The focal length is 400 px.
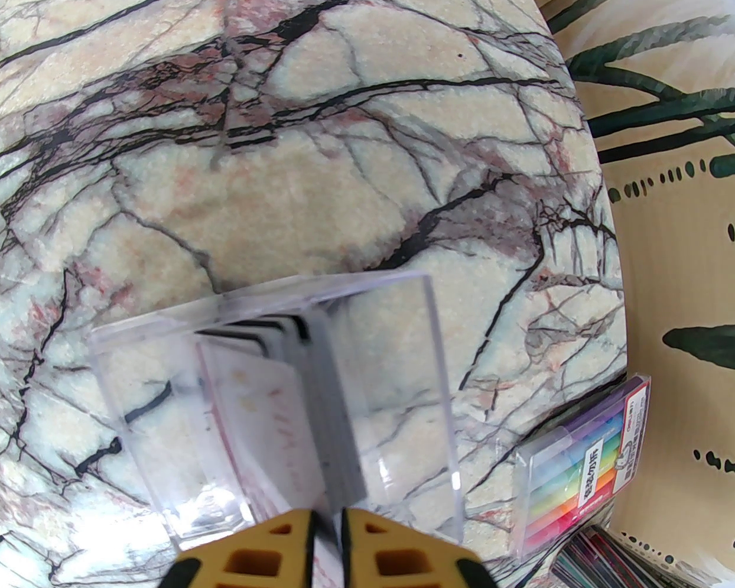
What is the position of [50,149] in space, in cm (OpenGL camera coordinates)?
(-13.4, 6.3, -11.8)

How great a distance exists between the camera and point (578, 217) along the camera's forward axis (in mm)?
214

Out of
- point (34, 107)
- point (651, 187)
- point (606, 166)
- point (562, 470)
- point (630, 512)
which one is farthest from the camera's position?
point (630, 512)

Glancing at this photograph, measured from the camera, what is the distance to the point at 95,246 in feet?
0.427

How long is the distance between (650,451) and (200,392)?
0.380 m

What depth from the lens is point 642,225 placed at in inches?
10.03

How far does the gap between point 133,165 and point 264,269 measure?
0.071 metres

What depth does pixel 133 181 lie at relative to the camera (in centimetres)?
13.4

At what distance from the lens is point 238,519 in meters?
0.155

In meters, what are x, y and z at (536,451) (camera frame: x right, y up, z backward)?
(0.098, -0.088, -0.197)

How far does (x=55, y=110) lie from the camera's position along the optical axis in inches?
4.59

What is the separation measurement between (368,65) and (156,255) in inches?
5.02

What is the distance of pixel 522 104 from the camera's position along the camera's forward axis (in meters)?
0.196

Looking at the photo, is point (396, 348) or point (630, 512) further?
point (630, 512)

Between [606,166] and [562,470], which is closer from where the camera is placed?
[562,470]

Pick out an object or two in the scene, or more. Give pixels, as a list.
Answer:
- clear plastic box (428, 357)

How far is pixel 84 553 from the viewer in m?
0.127

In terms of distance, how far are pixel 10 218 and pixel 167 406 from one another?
11.1cm
